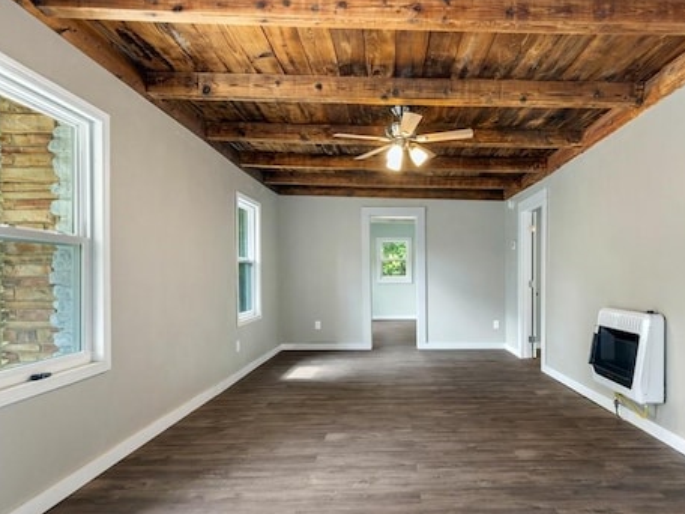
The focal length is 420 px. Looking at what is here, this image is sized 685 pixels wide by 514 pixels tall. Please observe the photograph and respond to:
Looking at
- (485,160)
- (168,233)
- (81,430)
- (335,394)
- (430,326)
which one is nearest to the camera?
(81,430)

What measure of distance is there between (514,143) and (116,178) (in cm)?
314

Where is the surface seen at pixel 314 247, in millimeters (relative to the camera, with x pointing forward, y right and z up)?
(6302, -369, 128)

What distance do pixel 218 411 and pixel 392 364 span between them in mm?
2268

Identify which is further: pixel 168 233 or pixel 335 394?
pixel 335 394

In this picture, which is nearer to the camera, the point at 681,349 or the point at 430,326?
the point at 681,349

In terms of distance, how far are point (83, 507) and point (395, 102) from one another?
9.52ft

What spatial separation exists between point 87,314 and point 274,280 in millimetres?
3584

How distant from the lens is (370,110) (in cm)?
358

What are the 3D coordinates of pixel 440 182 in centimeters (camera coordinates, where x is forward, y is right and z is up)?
(544, 130, 96)

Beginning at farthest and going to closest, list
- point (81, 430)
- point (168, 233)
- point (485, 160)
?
point (485, 160), point (168, 233), point (81, 430)

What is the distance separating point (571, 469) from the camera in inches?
87.2

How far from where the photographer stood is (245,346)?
489cm

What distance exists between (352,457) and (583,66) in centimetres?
290

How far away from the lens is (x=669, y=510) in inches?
69.5

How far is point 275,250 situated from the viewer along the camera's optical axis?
20.3ft

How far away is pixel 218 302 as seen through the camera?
4.20 m

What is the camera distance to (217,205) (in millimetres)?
4223

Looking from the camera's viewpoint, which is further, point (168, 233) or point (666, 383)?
point (168, 233)

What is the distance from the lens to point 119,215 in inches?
108

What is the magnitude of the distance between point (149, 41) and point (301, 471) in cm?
263

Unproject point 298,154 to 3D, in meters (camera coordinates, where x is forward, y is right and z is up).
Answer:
(4.88, -0.46, 1.13)

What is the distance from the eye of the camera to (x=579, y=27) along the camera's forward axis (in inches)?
78.9
